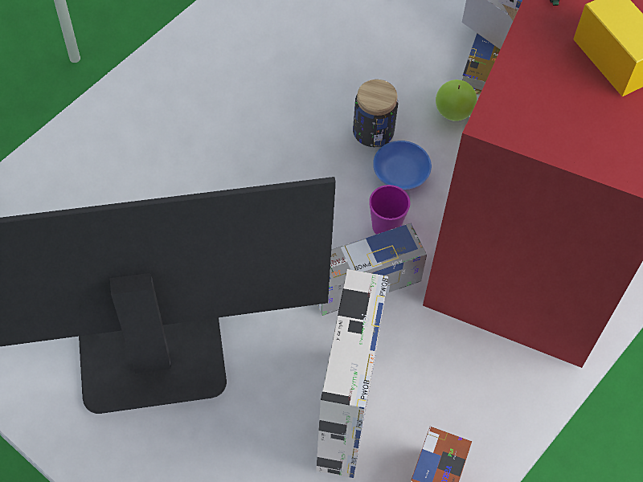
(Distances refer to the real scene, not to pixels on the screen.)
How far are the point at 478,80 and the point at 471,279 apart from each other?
478 mm

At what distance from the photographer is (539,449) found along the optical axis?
171.0 cm

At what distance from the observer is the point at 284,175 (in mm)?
1940

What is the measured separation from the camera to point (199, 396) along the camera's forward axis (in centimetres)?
172.8

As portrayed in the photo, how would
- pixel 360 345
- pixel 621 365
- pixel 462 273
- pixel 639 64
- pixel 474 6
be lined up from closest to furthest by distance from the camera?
1. pixel 639 64
2. pixel 360 345
3. pixel 462 273
4. pixel 474 6
5. pixel 621 365

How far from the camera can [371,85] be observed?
1903 mm

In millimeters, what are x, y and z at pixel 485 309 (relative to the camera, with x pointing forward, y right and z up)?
(1750, 253, -106)

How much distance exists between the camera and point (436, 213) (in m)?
1.91

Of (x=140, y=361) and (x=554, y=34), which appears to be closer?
(x=554, y=34)

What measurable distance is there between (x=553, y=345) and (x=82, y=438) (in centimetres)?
73.3

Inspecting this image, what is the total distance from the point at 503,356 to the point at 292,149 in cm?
51.4

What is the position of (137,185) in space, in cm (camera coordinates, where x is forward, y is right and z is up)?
(192.3, -31.3, 9.3)

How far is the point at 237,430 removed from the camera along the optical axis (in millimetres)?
1713

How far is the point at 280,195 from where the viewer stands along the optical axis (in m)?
1.41

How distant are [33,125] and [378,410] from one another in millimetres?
1504

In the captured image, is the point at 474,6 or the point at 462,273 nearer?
the point at 462,273

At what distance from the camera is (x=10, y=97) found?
2.91 metres
